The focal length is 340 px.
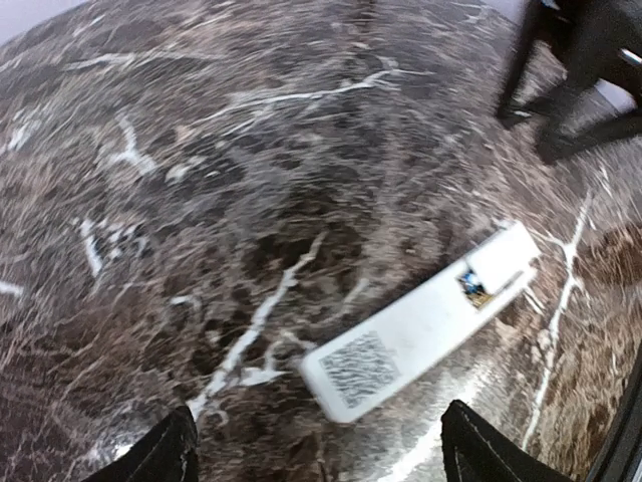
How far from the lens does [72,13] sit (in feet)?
0.97

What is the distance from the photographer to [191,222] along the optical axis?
0.19 metres

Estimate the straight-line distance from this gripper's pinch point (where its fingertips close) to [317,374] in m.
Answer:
0.05

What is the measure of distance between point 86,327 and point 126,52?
25.4 centimetres

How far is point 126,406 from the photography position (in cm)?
13.7

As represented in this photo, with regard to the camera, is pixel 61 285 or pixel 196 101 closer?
pixel 61 285

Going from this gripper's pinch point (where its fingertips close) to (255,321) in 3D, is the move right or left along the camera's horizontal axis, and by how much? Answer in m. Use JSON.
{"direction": "left", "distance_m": 0.031}

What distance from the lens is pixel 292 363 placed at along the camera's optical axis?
16.0cm

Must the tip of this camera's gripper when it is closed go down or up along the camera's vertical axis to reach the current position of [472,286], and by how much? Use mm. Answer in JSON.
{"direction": "up", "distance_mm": 31}

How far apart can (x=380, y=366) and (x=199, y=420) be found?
3.46 inches

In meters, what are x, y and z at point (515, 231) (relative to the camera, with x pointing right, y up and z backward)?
(0.126, 0.007, -0.188)

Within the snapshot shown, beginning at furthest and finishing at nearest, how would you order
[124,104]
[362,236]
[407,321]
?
1. [124,104]
2. [362,236]
3. [407,321]

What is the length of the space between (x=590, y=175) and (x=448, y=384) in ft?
0.93

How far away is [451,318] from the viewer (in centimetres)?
15.9

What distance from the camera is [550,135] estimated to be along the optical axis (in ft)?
0.39

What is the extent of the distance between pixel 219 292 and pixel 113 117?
6.41 inches

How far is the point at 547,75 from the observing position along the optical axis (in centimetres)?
36.1

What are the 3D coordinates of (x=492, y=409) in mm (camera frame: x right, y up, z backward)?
(100, -93, -159)

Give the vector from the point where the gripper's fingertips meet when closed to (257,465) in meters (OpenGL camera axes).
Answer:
(-0.028, -0.048, -0.042)

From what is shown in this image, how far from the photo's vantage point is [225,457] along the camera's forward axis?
13.4cm

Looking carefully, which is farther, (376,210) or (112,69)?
(112,69)

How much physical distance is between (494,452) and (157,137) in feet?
0.80

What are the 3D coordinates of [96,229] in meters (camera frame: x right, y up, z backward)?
(-0.128, 0.008, -0.176)

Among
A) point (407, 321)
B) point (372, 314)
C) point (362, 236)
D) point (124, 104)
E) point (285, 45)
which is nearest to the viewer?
point (407, 321)

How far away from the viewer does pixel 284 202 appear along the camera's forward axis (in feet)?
0.66

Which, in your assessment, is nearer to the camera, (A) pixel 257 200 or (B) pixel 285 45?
(A) pixel 257 200
